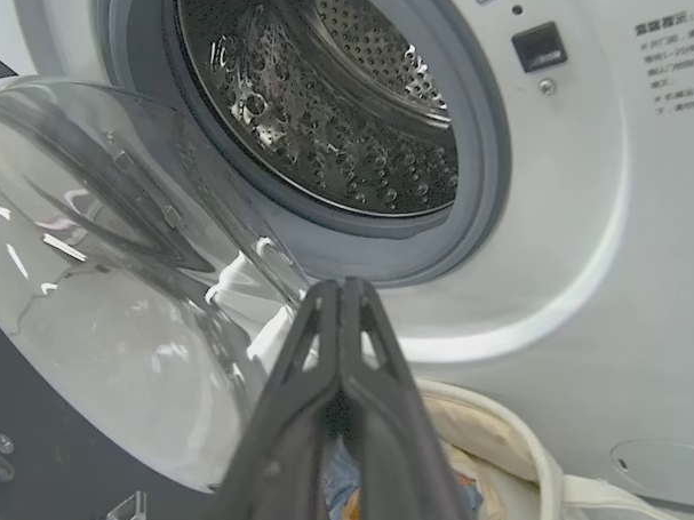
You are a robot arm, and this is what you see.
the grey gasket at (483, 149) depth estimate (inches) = 13.0
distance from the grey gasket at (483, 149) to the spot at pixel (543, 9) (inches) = 3.7
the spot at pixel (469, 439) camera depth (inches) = 21.0
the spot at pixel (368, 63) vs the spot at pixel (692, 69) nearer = spot at pixel (692, 69)
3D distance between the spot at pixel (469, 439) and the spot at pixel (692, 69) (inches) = 15.5
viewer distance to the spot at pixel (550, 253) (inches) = 14.7
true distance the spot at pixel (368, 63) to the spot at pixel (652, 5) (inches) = 21.2
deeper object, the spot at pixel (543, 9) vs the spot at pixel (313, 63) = spot at pixel (313, 63)
